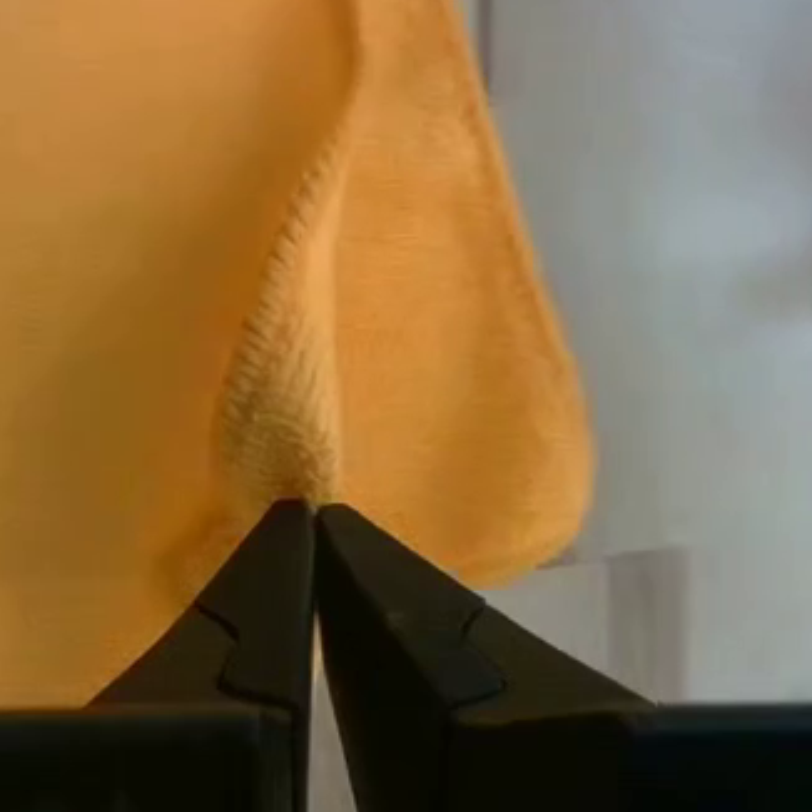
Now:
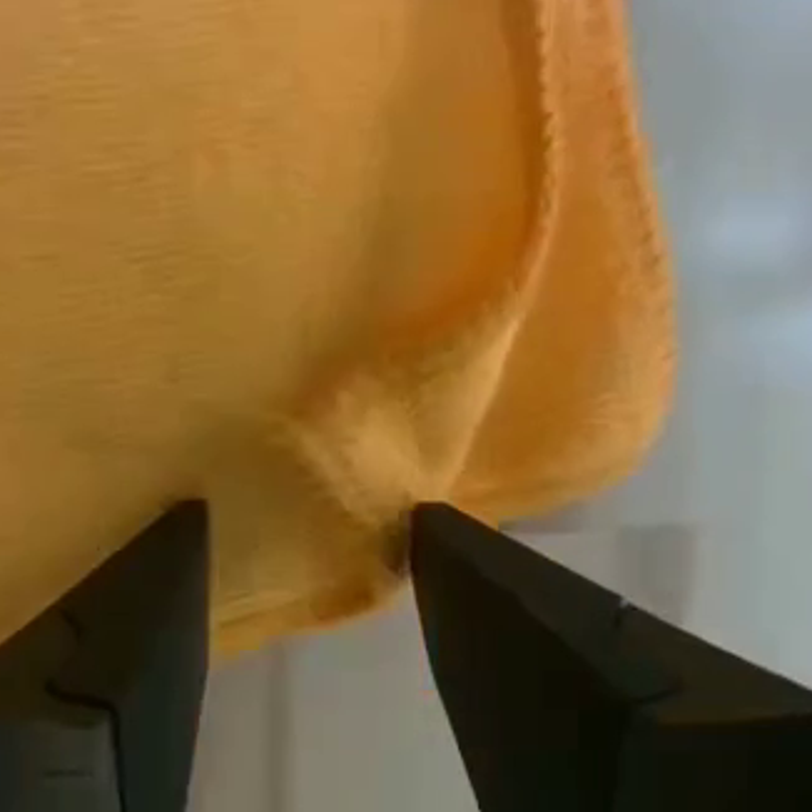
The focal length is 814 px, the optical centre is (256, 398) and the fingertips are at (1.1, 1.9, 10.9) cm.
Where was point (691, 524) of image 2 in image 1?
[684, 545]
